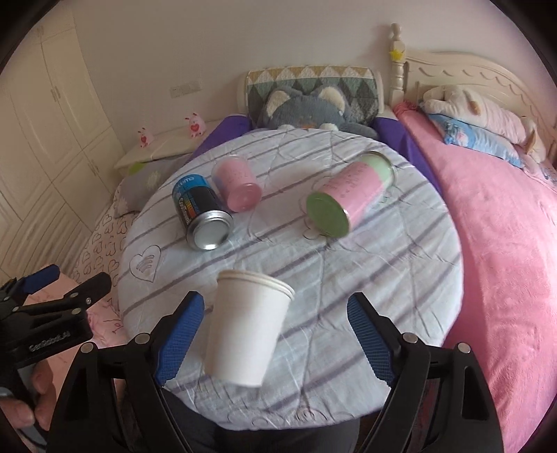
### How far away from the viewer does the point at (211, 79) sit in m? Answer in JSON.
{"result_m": 1.039}

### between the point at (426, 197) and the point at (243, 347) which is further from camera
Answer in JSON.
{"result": "point at (426, 197)"}

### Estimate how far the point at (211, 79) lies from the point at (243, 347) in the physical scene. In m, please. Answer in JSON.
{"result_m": 1.456}

